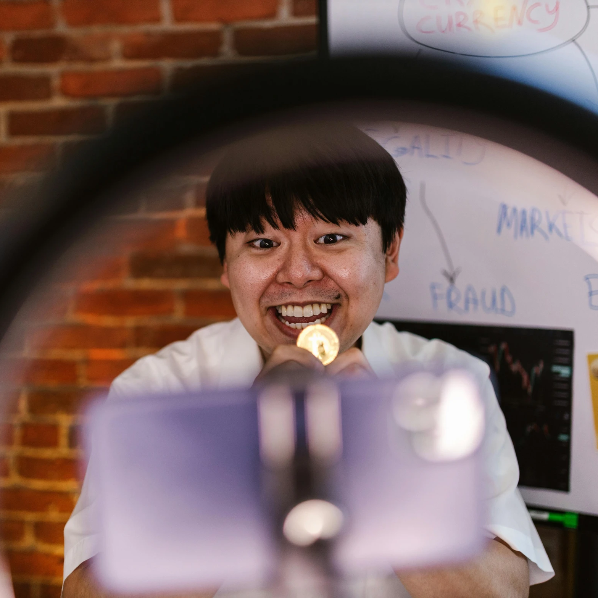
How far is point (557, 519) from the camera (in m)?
0.87
